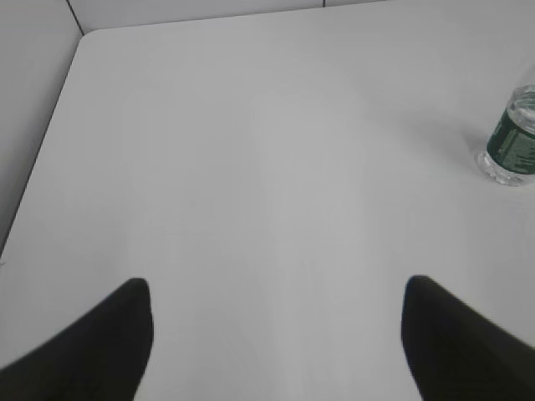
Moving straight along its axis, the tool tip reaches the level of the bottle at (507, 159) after 28 cm.
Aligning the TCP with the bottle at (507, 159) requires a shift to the right.
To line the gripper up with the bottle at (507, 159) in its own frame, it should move 22 cm to the right and 4 cm down.
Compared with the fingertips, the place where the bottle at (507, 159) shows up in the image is higher.
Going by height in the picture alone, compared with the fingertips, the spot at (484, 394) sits lower.
